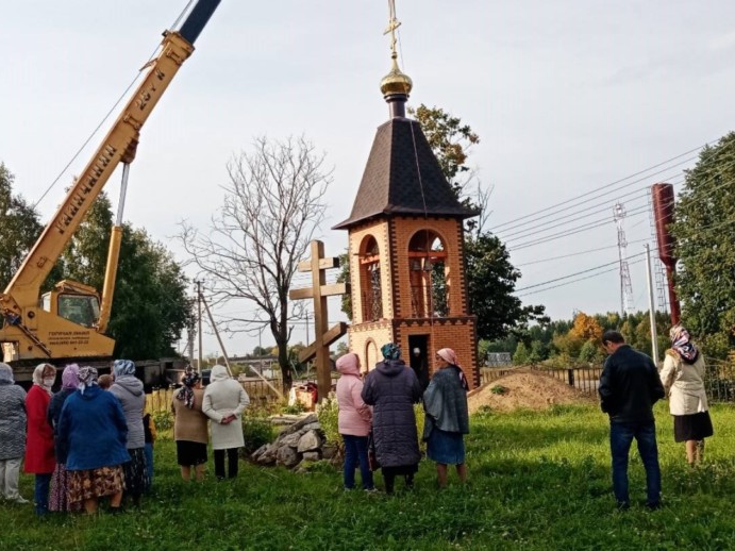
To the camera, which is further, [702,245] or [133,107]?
[702,245]

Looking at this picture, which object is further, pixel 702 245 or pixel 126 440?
pixel 702 245

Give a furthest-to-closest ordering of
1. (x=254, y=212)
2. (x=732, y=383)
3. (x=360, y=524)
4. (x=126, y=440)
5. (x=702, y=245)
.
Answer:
(x=702, y=245) > (x=254, y=212) > (x=732, y=383) > (x=126, y=440) > (x=360, y=524)

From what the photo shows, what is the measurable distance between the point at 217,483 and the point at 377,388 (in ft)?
7.98

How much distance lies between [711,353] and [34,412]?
23.7 metres

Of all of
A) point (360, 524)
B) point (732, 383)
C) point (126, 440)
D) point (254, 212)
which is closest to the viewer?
point (360, 524)

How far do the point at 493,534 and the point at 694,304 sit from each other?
34.9 metres

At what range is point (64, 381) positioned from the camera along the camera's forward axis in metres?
8.95

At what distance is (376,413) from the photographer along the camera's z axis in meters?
9.30

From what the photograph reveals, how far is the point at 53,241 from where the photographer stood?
875 inches

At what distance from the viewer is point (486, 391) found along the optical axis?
20011 millimetres

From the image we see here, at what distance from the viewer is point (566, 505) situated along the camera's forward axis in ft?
26.5

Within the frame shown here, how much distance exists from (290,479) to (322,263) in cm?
891

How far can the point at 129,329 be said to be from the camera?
140ft

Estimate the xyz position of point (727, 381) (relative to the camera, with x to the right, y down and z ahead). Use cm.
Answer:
(888, 261, 2161)

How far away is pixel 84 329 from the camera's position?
22.9m

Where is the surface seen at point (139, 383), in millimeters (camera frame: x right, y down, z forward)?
(-2585, 1226, 9950)

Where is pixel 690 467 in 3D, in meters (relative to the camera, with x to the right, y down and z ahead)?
(3.52, 2.09, 9.53)

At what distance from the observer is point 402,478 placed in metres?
10.3

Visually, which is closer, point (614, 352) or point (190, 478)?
point (614, 352)

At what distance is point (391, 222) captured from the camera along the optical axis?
21296 mm

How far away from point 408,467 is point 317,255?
1058 centimetres

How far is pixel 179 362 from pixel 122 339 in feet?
61.4
